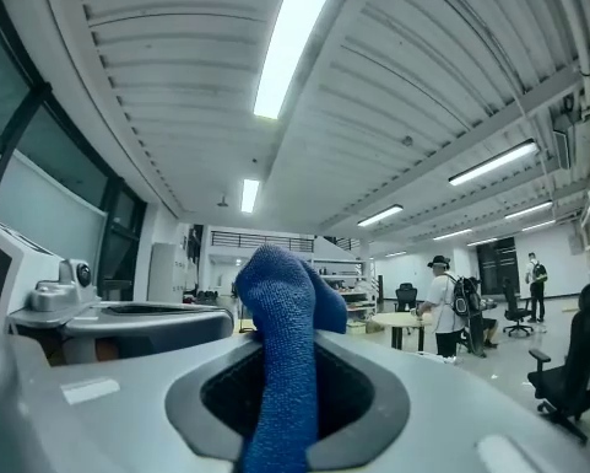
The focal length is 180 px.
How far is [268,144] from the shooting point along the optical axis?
2021 millimetres

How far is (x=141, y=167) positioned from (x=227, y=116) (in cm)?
150.3

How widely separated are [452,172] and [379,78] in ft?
6.45

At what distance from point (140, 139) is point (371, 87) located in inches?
100.45

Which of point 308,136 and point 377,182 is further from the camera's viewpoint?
point 377,182

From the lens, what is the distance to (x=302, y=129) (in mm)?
1798

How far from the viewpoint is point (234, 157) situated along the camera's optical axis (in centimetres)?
223.9

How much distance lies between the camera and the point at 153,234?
2.74 metres

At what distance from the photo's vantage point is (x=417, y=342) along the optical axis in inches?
119.74

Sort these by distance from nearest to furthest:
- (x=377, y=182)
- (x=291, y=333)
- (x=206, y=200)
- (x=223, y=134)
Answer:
(x=291, y=333), (x=223, y=134), (x=377, y=182), (x=206, y=200)

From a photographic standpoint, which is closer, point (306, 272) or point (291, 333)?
point (291, 333)

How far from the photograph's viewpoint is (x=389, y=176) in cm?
257.8

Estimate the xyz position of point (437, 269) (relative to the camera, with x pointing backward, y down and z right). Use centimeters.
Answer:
(-194.5, 41.0, 177.7)

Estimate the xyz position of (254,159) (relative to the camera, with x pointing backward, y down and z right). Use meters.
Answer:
(-2.290, -1.015, -0.531)

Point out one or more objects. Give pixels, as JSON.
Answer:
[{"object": "cloth", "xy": [276, 388]}]

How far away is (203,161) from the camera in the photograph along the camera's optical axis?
7.452 ft

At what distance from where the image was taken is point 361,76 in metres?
1.17

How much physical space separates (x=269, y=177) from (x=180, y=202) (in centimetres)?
227.9
